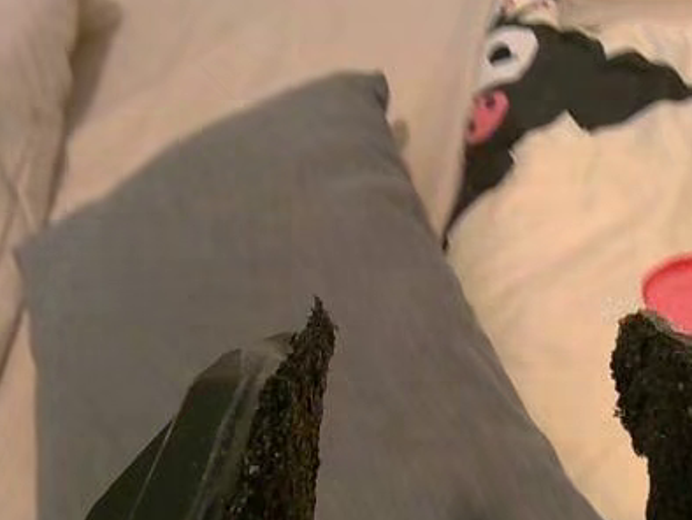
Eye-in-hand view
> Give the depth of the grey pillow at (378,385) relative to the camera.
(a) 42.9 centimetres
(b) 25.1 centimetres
b
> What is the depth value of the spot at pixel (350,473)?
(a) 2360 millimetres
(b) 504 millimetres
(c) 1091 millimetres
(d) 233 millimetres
d
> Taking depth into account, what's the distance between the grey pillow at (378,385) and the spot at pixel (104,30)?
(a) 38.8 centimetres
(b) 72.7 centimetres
b
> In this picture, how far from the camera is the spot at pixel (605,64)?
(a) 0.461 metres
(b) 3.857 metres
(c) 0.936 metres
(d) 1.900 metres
a
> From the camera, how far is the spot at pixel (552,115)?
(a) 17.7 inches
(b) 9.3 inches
a
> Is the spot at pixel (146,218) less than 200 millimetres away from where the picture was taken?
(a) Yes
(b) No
b
